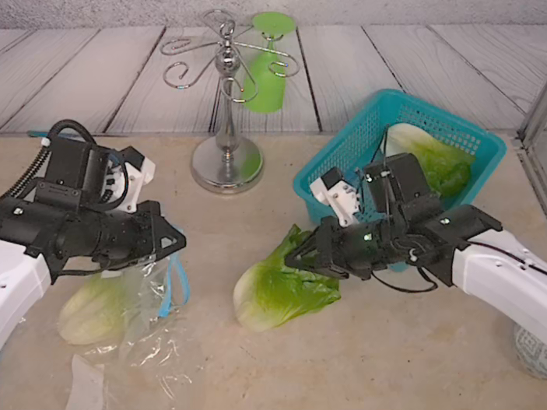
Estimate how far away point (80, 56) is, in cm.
112.9
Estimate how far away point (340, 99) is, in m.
1.208
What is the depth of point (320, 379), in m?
0.903
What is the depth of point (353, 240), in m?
0.742
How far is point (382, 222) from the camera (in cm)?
71.6
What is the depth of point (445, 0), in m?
1.045
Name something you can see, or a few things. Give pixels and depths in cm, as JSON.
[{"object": "green plastic cup", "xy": [264, 79], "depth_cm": 108.3}, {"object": "silver metal cup stand", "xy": [233, 68], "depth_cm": 97.6}]
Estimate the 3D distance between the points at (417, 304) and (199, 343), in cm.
37.0
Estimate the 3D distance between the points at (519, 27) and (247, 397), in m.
0.818
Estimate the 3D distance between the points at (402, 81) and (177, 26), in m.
0.464
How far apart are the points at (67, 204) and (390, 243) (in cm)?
37.3
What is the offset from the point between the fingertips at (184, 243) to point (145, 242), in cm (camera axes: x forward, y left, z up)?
-9.5, 4.0, 1.1
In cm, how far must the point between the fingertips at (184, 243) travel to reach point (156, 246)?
11.0
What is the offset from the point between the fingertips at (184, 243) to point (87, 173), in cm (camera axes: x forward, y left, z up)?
-15.1, 9.4, 9.1
